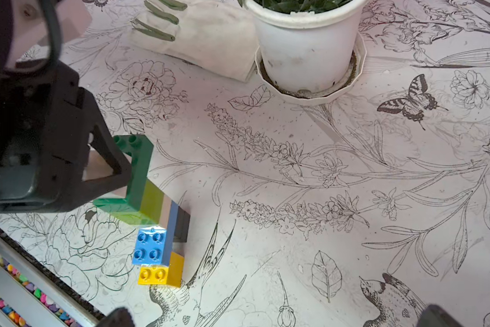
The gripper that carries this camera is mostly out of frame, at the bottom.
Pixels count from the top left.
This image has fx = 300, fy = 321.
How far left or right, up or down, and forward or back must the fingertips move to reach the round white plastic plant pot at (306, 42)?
3.5 cm right; 4.3 cm up; 30.2 cm forward

